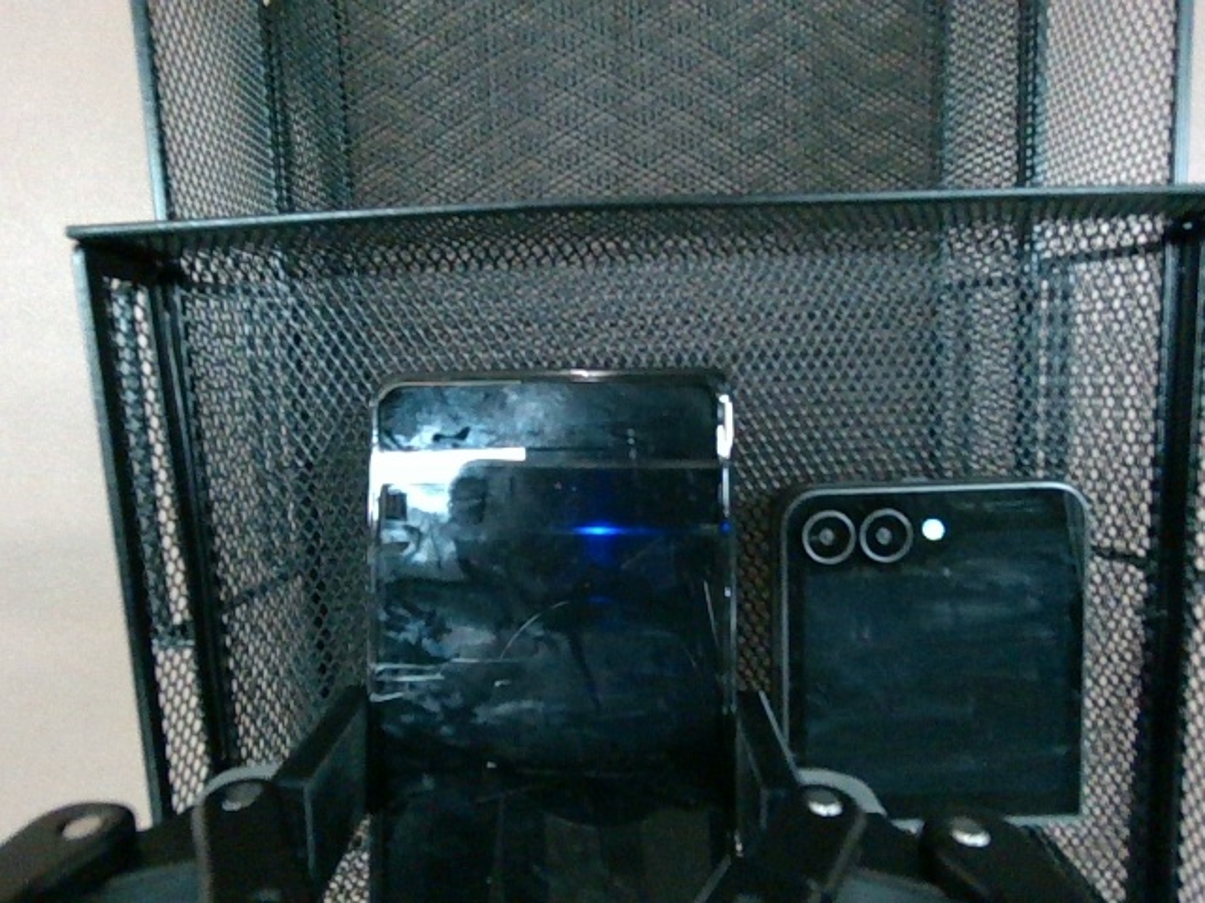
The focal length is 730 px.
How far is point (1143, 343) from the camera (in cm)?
18.4
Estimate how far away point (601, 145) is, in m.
0.289
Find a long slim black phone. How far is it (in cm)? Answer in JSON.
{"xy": [552, 602], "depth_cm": 14.8}
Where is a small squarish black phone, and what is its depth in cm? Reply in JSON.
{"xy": [934, 649], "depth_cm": 16.7}
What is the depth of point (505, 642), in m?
0.148
